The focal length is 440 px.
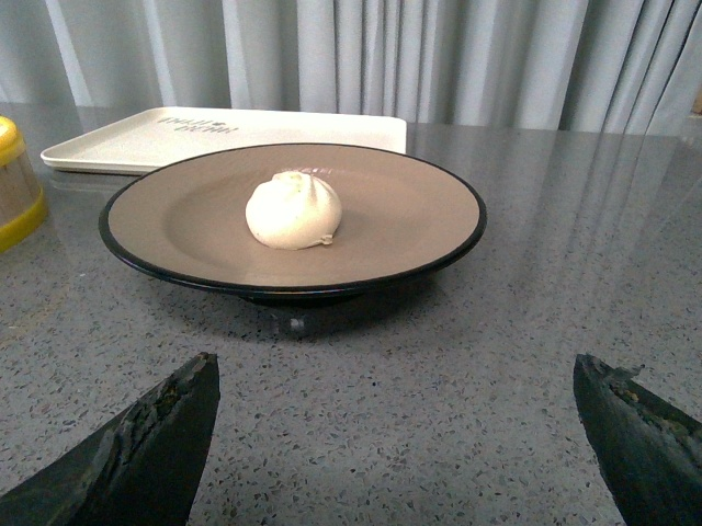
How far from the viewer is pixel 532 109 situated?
2.163 feet

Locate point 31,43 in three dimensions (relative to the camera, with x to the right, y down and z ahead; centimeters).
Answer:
(-52.6, -37.0, 71.2)

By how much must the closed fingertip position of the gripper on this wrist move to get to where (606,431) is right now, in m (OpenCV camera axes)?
(0.044, 0.011, -0.012)

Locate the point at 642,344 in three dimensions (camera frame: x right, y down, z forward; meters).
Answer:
(0.154, 0.040, 0.229)

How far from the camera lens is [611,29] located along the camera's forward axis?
57.8 cm

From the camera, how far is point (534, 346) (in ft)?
0.74

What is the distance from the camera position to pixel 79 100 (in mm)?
722

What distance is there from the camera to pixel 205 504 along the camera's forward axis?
0.15 m

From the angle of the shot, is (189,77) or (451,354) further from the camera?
(189,77)

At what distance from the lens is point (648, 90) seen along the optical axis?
0.61m

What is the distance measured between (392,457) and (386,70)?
604 millimetres

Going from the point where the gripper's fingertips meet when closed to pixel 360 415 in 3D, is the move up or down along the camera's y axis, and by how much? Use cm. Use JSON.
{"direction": "down", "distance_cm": 4.0}

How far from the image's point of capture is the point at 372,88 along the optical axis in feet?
2.15

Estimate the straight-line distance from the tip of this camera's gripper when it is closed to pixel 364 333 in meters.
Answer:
0.13

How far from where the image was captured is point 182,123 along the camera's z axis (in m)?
0.64

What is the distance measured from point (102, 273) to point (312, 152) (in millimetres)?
177

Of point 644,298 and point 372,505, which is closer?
point 372,505

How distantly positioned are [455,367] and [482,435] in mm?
39

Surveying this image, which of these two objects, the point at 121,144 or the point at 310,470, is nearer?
the point at 310,470

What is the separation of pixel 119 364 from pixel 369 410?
0.12 m

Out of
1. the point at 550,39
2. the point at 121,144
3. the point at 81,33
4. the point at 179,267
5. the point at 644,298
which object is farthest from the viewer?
the point at 81,33

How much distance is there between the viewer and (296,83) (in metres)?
0.69

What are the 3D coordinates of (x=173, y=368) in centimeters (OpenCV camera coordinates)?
(-8.4, 4.7, 20.5)

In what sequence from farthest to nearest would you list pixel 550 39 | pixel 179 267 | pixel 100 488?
pixel 550 39 > pixel 179 267 > pixel 100 488

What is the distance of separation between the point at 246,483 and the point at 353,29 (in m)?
0.62

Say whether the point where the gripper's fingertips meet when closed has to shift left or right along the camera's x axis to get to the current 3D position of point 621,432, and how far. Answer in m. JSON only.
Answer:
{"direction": "right", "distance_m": 0.044}
